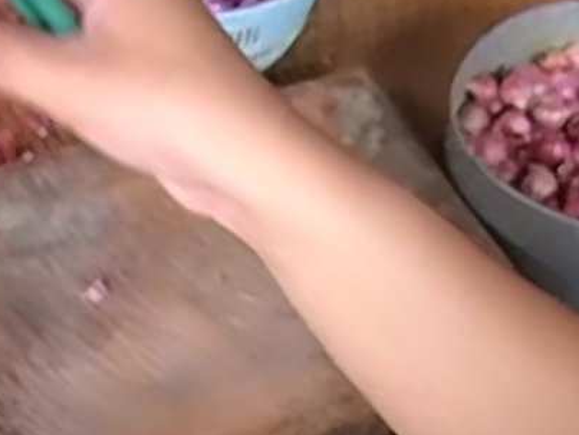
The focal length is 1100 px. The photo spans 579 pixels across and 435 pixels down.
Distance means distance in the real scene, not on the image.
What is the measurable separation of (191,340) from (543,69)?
303 mm

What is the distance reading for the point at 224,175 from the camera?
40.5cm

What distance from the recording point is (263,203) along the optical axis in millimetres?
410

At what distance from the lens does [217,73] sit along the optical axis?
401mm

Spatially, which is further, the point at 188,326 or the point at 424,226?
the point at 188,326

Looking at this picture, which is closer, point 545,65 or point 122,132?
point 122,132

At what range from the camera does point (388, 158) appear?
0.658 metres

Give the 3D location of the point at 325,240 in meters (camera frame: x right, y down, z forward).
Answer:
(0.014, 0.009, 0.415)

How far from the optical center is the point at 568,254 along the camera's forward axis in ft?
1.883

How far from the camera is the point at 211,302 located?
0.568 m

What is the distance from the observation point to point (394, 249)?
415mm

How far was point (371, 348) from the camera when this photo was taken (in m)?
0.430

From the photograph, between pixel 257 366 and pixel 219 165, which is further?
pixel 257 366

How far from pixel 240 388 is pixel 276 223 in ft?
0.453

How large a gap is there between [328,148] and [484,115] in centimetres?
28.4

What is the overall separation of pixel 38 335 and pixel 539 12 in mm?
363

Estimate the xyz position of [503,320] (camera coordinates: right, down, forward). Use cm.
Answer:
(8.2, 4.0, 41.8)

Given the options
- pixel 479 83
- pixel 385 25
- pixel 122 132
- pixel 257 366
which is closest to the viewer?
pixel 122 132

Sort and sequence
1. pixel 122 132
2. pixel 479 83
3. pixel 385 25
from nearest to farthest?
pixel 122 132 → pixel 479 83 → pixel 385 25

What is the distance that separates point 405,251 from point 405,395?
0.060m

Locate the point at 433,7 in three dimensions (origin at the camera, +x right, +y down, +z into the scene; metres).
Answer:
(0.103, -0.151, 0.791)

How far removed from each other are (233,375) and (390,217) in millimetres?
155

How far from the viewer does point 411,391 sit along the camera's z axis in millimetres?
431
